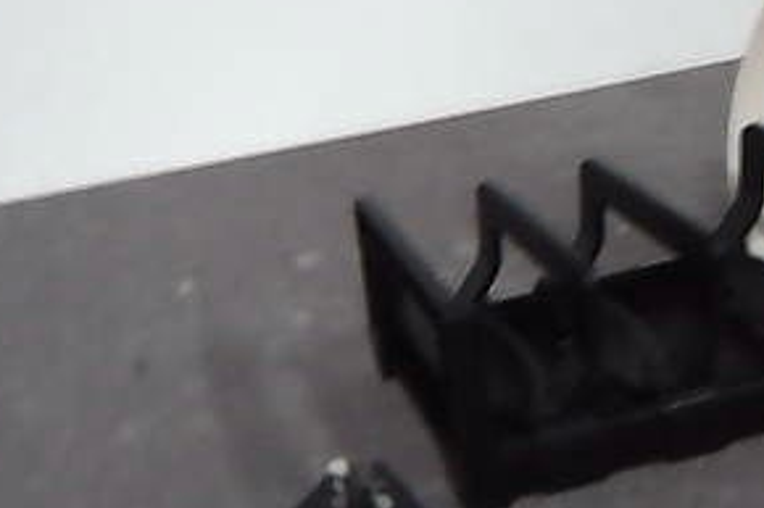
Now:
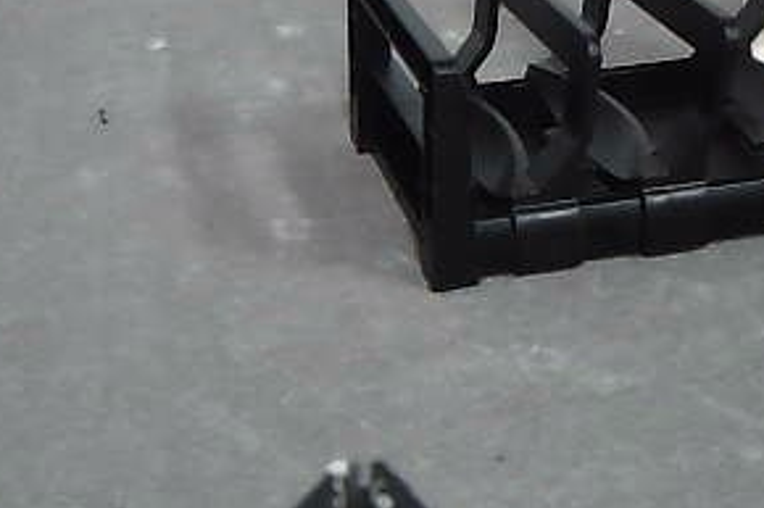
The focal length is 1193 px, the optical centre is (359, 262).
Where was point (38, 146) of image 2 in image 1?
[81, 403]
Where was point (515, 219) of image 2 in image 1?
[537, 441]
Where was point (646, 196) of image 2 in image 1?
[660, 405]
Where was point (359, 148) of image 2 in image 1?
[385, 375]
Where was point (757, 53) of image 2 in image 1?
[751, 248]
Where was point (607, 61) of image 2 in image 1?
[611, 268]
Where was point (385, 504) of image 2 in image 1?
on the gripper
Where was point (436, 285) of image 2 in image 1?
out of view
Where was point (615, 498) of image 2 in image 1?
out of view
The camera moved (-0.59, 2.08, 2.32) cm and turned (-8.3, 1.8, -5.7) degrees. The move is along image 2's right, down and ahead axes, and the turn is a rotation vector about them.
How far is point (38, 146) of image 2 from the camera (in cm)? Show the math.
Match in image 1: (81, 403)
Lens distortion: small
Corrected for the turn = (81, 403) rotated by (8.3, -1.8, 5.7) degrees = (39, 200)
Shift in y = 200 − 146 = 54 px
Pixels from centre = 200 − 262 = -62 px
Depth = (focal length × move down − pixels from centre × move ahead) ÷ shift = (1193 × 2.08 − (-62) × 2.32) ÷ 54 = (2481.44 − (-143.84)) ÷ 54 = 2625.28 ÷ 54 = 48.6 cm
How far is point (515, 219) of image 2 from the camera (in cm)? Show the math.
Match in image 1: (537, 441)
Lens distortion: small
Corrected for the turn = (537, 441) rotated by (8.3, -1.8, 5.7) degrees = (487, 281)
Shift in y = 281 − 219 = 62 px
Pixels from centre = 281 − 262 = 19 px
Depth = (focal length × move down − pixels from centre × move ahead) ÷ shift = (1193 × 2.08 − 19 × 2.32) ÷ 62 = (2481.44 − 44.08) ÷ 62 = 2437.36 ÷ 62 = 39.3 cm
